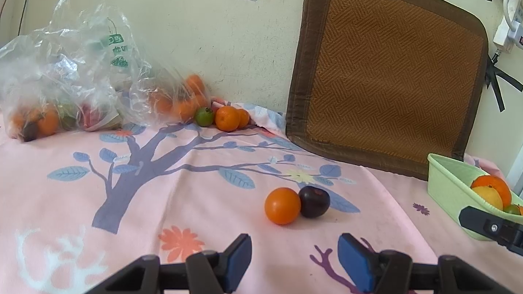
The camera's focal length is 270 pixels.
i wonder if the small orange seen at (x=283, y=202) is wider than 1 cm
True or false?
true
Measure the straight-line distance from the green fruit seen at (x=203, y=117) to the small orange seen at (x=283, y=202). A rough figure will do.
22 cm
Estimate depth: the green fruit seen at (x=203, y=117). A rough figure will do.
36 cm
